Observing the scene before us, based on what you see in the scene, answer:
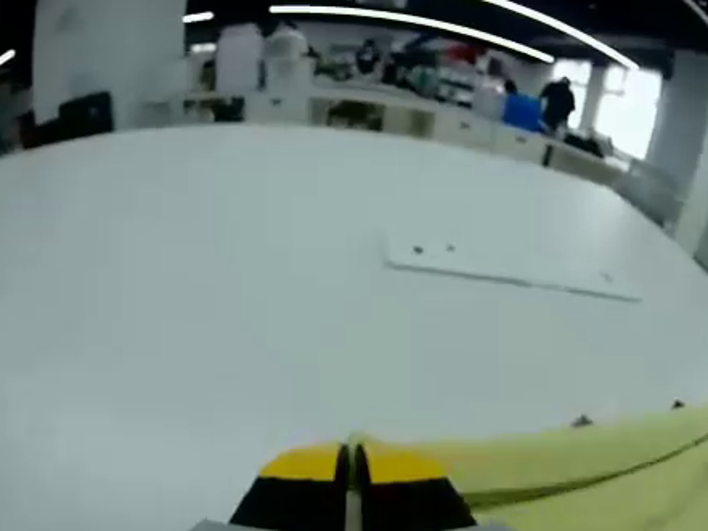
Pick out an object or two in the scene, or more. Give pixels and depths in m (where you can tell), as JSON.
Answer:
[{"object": "white table", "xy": [143, 324], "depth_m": 0.185}, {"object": "yellow garment", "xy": [625, 493]}]

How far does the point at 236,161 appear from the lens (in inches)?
19.53

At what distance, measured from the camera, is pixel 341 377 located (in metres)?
0.172

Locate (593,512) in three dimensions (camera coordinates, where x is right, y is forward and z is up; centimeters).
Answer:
(11.0, 9.4, -10.6)

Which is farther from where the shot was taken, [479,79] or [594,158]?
[479,79]

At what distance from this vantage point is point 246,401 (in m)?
0.151

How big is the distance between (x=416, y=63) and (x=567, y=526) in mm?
5880

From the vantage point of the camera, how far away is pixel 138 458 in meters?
0.113

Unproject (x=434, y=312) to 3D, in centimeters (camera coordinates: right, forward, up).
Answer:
(5.5, 22.8, -3.1)

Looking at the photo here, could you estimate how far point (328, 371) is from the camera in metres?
0.175

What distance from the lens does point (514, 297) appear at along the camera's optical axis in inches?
10.04

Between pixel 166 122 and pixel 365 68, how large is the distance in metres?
3.830

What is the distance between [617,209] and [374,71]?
523.4cm

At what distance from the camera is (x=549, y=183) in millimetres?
655

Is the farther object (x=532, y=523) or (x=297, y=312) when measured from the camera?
(x=297, y=312)

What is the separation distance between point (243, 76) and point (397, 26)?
13.964 ft

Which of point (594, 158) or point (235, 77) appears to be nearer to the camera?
point (235, 77)

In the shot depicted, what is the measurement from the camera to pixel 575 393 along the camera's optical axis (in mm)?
172
